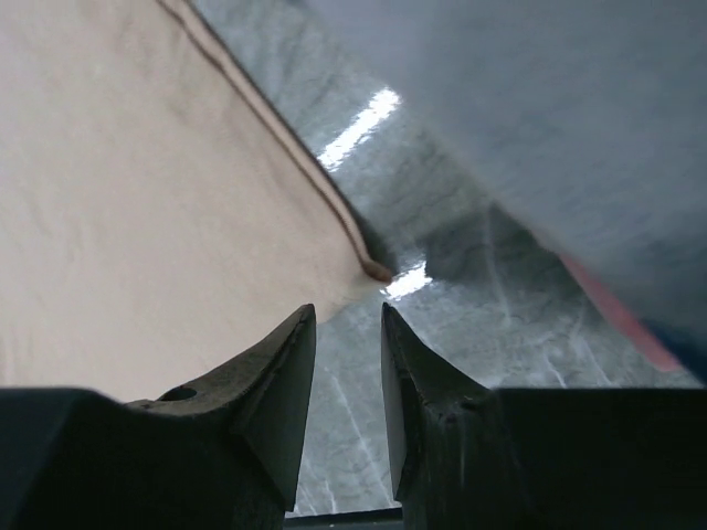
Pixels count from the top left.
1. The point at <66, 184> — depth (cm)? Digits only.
23.9
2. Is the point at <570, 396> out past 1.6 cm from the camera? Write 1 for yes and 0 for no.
1
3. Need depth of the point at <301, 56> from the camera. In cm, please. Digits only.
13.9
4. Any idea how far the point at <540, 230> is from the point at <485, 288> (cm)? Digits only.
2.8
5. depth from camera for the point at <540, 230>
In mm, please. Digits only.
130
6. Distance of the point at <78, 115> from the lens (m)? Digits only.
0.205
